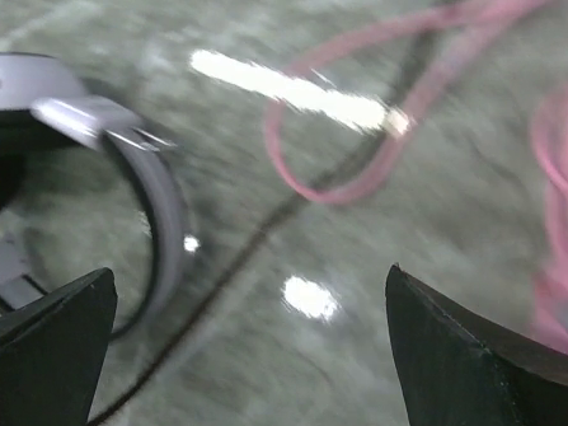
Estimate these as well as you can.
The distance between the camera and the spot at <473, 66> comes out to 24.3 cm.
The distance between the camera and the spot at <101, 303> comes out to 13.3 cm.
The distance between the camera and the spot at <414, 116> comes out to 25.3 cm.
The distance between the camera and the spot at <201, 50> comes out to 29.7 cm.
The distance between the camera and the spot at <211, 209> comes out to 29.6 cm.
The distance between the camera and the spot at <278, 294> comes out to 28.1 cm.
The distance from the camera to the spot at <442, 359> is 10.2 cm.
